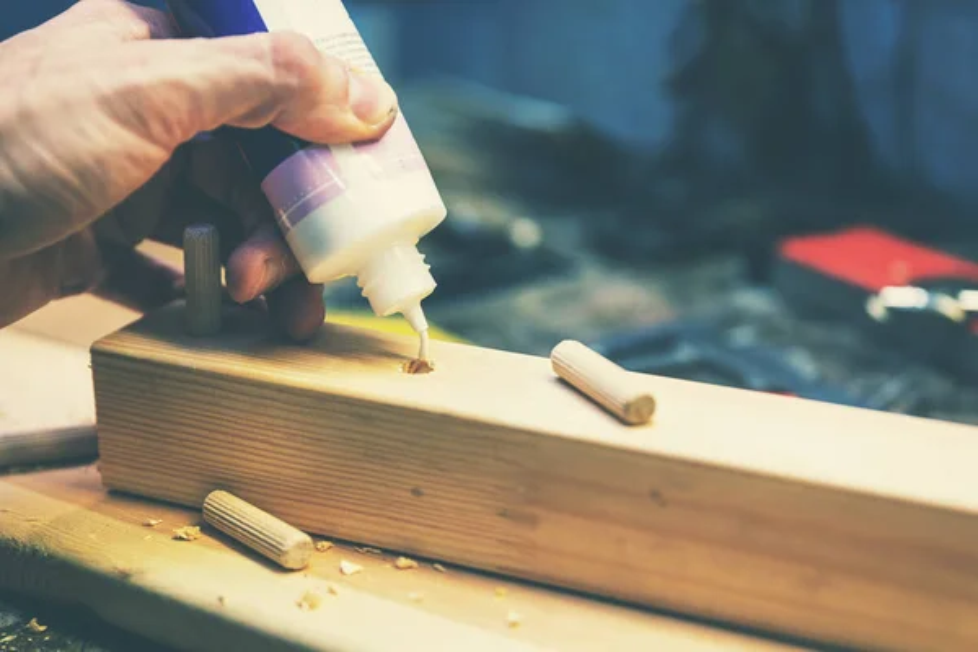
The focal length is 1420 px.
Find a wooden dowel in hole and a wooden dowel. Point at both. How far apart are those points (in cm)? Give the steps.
Wooden dowel in hole: at (202, 279), depth ≈ 37.8 cm
Wooden dowel: at (258, 530), depth ≈ 36.1 cm
Difference in the image plane ≈ 6.7 cm
Depth difference = 37.8 − 36.1 = 1.7 cm
Distance = √(difference in the image plane² + depth difference²) = √(6.7² + 1.7²) = 6.9 cm
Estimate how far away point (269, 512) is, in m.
0.377
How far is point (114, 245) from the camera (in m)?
0.448
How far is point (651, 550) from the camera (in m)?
0.342
